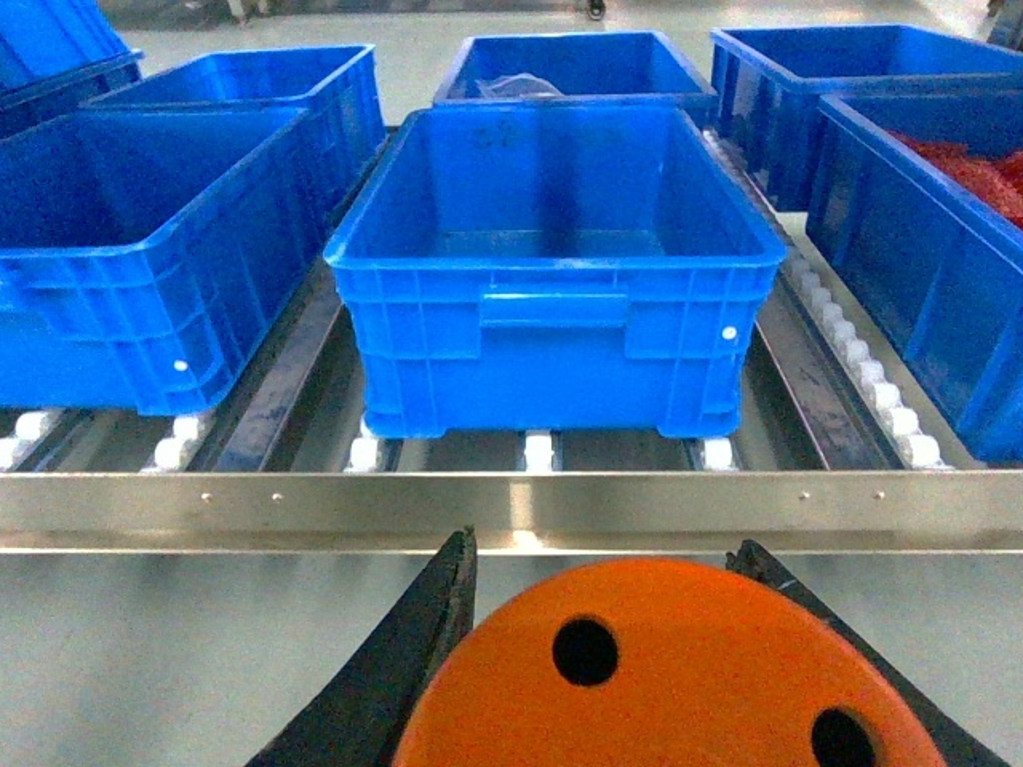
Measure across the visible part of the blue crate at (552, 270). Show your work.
True span ≈ 30.4 cm
Opposite edges: (336, 272), (776, 269)
Span in pixels = √((776 - 336)² + (272 - 269)²) = 440 px
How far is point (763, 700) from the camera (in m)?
0.07
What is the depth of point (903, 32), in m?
1.11
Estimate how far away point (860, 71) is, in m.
1.16
